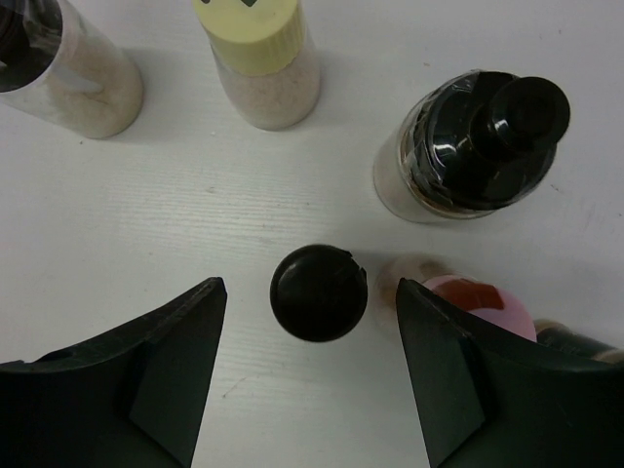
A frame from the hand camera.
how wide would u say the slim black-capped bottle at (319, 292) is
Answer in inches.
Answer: 1.6 in.
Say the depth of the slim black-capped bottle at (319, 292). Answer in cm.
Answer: 15.6 cm.
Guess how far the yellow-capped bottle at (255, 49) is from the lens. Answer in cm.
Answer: 16.3 cm.
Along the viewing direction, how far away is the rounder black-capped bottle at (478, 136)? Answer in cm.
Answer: 13.9 cm.
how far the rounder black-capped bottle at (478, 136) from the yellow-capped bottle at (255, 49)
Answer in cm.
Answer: 9.8 cm.
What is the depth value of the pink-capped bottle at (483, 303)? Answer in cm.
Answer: 15.2 cm.
